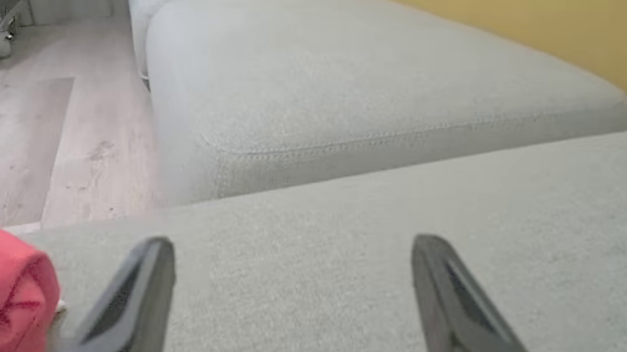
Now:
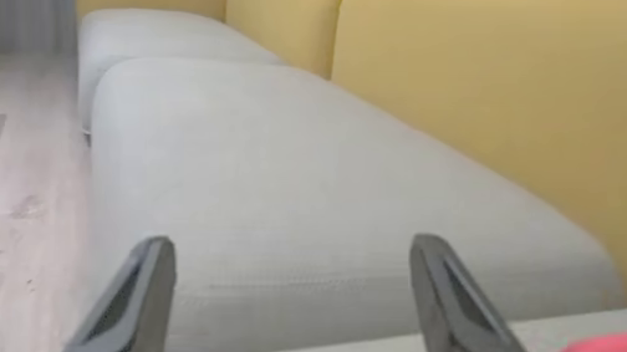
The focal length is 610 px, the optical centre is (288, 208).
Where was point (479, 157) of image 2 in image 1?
[509, 36]
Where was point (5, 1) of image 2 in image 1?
out of view
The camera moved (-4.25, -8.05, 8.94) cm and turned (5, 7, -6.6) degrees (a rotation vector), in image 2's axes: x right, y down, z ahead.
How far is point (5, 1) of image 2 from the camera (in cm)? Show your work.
Match in image 1: out of view, so can't triangulate
Estimated depth ≈ 313.8 cm
